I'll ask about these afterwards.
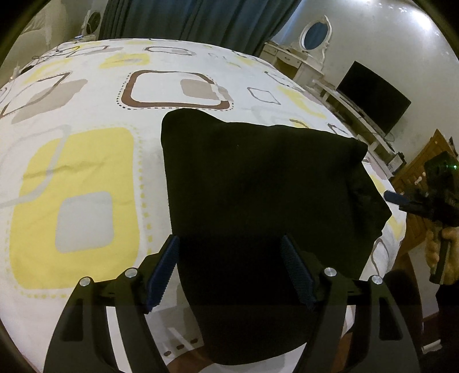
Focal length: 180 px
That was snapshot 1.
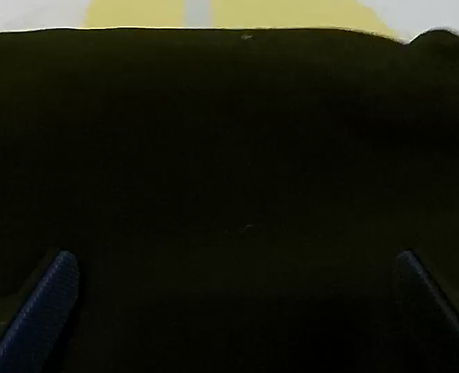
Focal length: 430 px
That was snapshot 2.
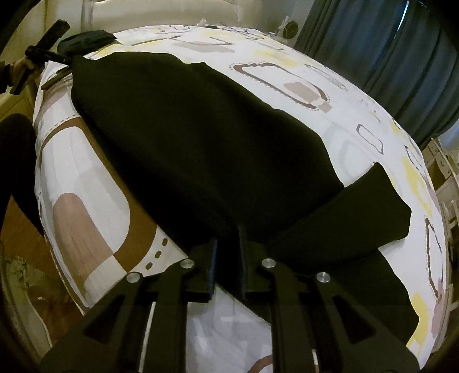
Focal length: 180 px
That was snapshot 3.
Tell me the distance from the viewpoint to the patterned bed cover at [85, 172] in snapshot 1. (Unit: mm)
151
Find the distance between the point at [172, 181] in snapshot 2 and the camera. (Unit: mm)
128
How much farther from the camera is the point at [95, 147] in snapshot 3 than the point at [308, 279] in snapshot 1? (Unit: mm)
92
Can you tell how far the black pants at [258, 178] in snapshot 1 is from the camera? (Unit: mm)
153
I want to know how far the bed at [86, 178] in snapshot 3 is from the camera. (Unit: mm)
139
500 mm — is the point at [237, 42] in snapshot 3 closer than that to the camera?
No.
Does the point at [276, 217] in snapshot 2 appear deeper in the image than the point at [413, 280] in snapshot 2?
Yes.
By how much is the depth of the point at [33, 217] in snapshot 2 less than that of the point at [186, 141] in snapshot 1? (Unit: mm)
46
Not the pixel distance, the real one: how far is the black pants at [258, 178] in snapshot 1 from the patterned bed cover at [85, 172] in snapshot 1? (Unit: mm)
192
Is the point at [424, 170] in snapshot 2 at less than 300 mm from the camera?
Yes.
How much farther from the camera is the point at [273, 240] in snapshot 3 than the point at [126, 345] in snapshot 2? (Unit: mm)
41
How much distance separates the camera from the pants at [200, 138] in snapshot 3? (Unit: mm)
180
